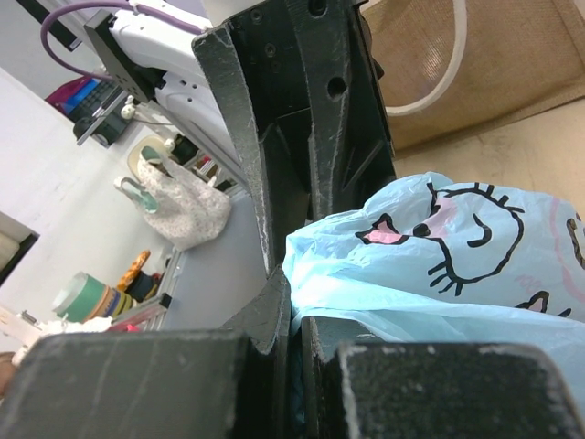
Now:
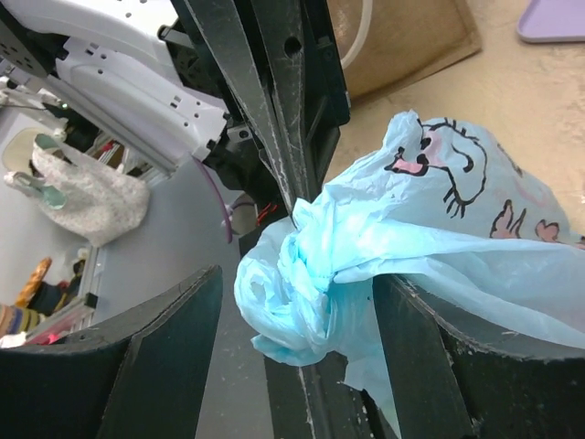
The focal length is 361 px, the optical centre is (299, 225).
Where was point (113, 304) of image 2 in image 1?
[183, 307]
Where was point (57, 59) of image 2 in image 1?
[156, 88]
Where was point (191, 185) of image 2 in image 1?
hidden
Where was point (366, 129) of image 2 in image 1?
[450, 169]
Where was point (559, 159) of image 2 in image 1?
out of view
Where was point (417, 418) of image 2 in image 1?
on the gripper
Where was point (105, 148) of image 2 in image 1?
[206, 159]
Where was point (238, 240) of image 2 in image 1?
hidden
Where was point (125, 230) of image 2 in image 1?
[204, 240]
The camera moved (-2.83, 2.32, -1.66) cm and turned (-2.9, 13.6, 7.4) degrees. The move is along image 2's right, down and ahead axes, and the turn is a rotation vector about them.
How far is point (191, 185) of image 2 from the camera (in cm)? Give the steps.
Same point in image 1: hidden, so can't triangulate
Depth by eye ≈ 75.8 cm
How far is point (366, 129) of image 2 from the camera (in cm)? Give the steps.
Same point in image 1: (450, 169)
Lens distortion: small
Without the rotation = (450, 169) rotated by (2.9, -13.6, -7.4) degrees = (349, 142)
Disparity in x = 349 - 366 = -17 px
Pixels from centre = 349 - 299 = 50 px
Depth = (focal length · move right - pixels from centre · move ahead) / disparity = (361 · (-2.83) - 50 · (-1.66)) / (-17) = (-1021.63 - (-83)) / (-17) = -938.63 / (-17) = 55.2 cm
